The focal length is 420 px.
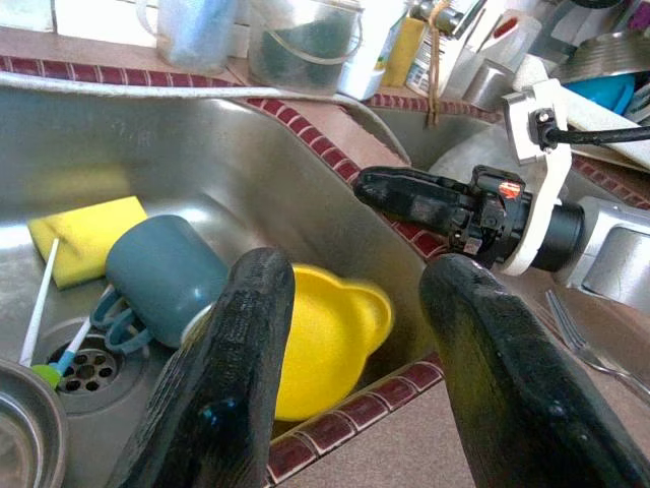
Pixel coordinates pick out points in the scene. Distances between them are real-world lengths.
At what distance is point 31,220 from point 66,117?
9.8 centimetres

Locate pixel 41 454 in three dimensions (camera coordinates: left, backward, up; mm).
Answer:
(166, -236, -123)

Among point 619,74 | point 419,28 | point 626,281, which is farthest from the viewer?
point 619,74

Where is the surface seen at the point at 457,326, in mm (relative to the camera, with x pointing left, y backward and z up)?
(-27, -84, -18)

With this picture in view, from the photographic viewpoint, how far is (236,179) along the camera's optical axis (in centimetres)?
43.1

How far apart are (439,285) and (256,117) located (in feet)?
1.124

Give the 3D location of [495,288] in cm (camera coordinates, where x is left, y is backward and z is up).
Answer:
(-3.3, -8.2, -0.9)

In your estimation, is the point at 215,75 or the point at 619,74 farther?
the point at 619,74

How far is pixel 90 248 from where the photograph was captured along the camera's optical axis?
35.0cm

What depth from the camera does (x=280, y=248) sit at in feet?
1.382

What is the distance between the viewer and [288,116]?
397mm

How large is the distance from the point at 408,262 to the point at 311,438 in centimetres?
17.4

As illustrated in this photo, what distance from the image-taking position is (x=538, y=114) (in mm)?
221

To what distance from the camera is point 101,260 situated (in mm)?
348

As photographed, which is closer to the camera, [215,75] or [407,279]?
[407,279]

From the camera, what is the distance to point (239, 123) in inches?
15.73

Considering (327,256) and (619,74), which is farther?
(619,74)

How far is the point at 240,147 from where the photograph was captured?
41.1 centimetres

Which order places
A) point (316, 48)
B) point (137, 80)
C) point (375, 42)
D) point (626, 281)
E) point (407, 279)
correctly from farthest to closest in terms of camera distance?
1. point (375, 42)
2. point (316, 48)
3. point (137, 80)
4. point (407, 279)
5. point (626, 281)

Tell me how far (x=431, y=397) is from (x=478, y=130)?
605mm

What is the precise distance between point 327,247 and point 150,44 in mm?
261

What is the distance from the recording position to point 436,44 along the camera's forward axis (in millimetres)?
578

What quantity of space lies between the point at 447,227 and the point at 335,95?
25.1cm
